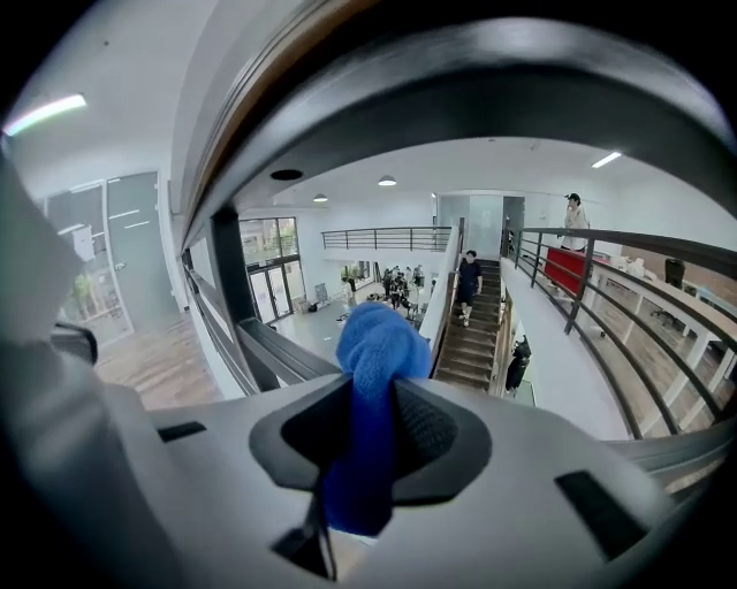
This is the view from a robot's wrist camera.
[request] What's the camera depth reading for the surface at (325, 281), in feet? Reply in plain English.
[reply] Maybe 29 feet.
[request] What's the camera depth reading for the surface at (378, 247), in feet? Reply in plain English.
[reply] Maybe 22 feet.
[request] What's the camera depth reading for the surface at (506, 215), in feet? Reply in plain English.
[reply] Maybe 18 feet.
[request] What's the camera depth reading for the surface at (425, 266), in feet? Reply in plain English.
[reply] Maybe 20 feet.
